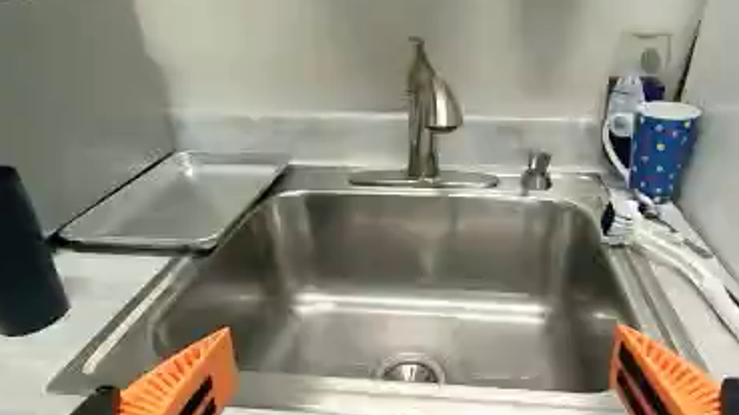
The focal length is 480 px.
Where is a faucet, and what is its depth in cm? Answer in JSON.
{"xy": [433, 103], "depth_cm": 75.4}
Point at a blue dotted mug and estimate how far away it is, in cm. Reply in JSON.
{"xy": [665, 133], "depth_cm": 68.2}
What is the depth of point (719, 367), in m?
0.458
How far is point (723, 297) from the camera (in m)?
0.515
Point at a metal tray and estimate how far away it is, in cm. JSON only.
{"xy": [181, 207], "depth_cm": 77.2}
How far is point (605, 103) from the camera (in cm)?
81.5
